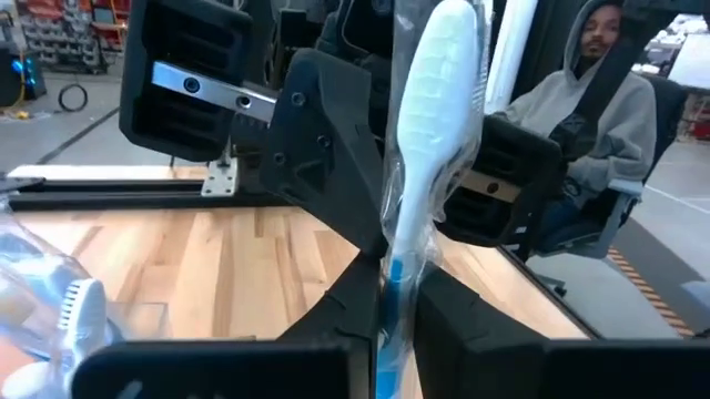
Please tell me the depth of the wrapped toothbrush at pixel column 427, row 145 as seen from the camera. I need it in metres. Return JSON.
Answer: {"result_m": 0.087}
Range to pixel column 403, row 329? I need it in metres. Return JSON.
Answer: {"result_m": 0.090}
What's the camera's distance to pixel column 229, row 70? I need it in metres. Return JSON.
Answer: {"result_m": 0.159}
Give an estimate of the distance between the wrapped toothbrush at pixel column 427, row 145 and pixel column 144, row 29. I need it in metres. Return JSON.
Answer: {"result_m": 0.135}
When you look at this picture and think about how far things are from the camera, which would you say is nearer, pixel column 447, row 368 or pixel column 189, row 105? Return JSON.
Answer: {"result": "pixel column 447, row 368"}
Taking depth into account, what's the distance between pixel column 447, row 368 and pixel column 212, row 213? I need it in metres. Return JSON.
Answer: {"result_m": 0.723}
